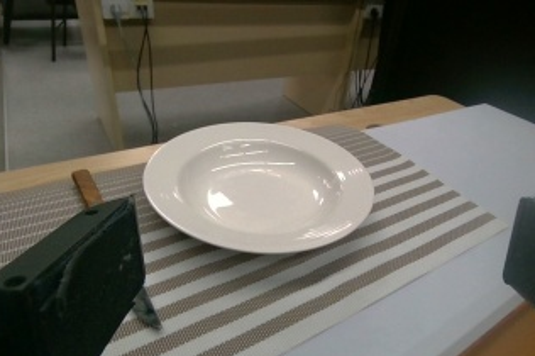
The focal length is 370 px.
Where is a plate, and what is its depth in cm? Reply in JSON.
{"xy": [258, 183], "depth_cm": 37.7}
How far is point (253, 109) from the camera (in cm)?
220.0
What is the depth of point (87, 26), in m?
1.413
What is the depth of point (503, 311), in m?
0.289
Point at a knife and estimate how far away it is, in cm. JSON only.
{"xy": [85, 185], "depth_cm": 34.1}
